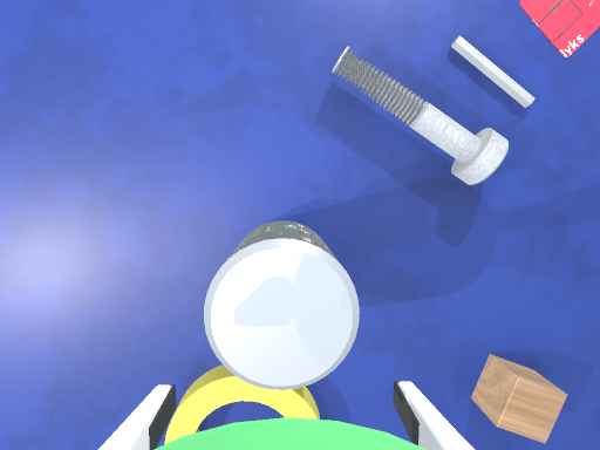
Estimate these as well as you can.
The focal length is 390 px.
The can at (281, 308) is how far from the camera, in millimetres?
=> 180mm
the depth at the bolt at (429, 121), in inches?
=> 10.1in
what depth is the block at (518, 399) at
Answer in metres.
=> 0.266m
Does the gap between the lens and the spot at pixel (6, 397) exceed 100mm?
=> yes
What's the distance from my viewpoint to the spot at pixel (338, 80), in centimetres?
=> 27.8cm
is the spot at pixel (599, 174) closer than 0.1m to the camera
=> no
